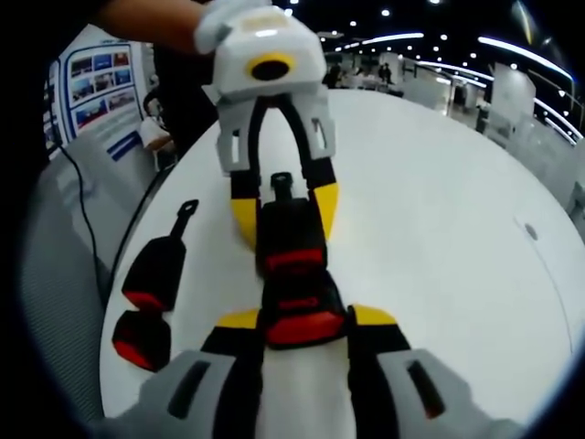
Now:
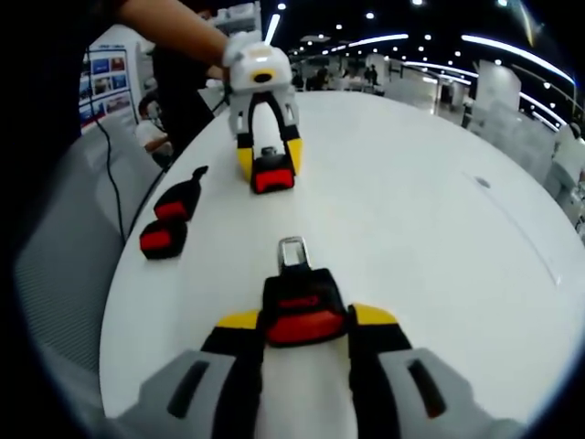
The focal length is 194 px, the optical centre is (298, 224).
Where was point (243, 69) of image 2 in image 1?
[232, 53]
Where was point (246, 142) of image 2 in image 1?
[245, 188]
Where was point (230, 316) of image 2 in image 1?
on the gripper
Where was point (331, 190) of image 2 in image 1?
[379, 272]
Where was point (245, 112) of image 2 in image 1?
[243, 130]
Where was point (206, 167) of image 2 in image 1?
[196, 202]
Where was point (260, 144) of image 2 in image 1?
[271, 165]
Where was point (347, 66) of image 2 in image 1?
[361, 64]
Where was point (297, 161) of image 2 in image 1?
[329, 218]
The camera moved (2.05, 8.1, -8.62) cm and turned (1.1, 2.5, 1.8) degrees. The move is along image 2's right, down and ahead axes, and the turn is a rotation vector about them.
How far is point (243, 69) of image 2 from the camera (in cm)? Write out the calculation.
Same point in image 1: (232, 53)
Lens distortion: too large to triangulate
Estimated depth ≈ 15.7 cm
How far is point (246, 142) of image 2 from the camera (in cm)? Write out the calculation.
Same point in image 1: (245, 188)
Lens distortion: too large to triangulate
Estimated depth ≈ 22.8 cm
